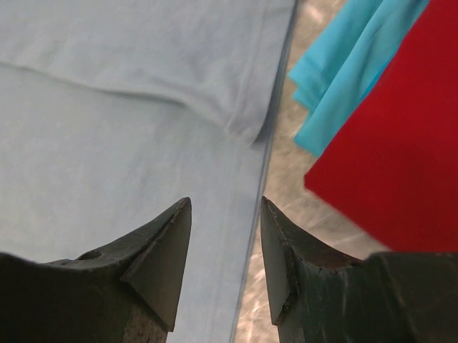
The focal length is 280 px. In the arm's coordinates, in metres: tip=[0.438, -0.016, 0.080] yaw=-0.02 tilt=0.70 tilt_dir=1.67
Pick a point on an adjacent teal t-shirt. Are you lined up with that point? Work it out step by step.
Adjacent teal t-shirt: at (343, 72)
Where the gripper would land if it went straight down: (237, 178)
Offset right in the picture ≈ 0.069 m
Offset up in the picture ≈ 0.072 m
Picture right, in the arm's axes = (cos(yaw), sin(yaw)) = (cos(-0.02), sin(-0.02)) = (1.000, -0.020)
Picture up, in the arm's axes = (-sin(yaw), cos(yaw)) = (0.020, 1.000)
Move = offset right · picture right + offset up · picture up = 0.069 · (1.000, -0.020) + 0.072 · (0.020, 1.000) = (0.070, 0.071) m
Target = tip + move = (0.438, -0.016) + (0.070, 0.071) = (0.508, 0.055) m
Length of the move = √(0.070² + 0.071²) = 0.100 m
Lined up (within 0.02 m)? 0.100 ≥ 0.02, so no
